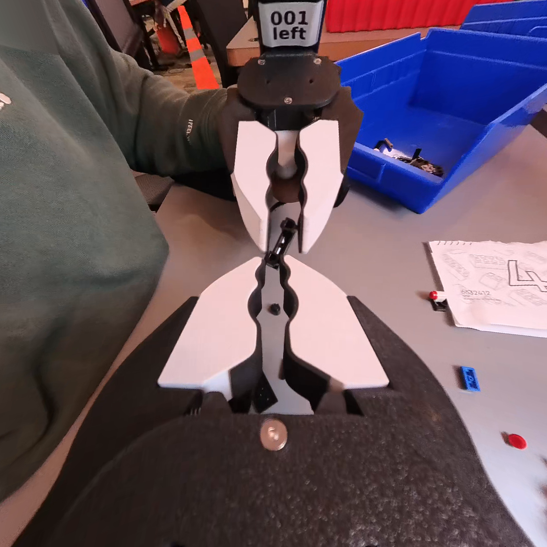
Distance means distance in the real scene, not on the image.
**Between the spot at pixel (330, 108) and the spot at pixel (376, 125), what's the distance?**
Best guess: 0.319m.

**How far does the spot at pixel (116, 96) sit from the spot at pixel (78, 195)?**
They're about 0.167m apart.

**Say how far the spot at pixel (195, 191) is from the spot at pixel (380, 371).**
Around 0.331m.

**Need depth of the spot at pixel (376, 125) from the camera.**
It's about 0.403m away.

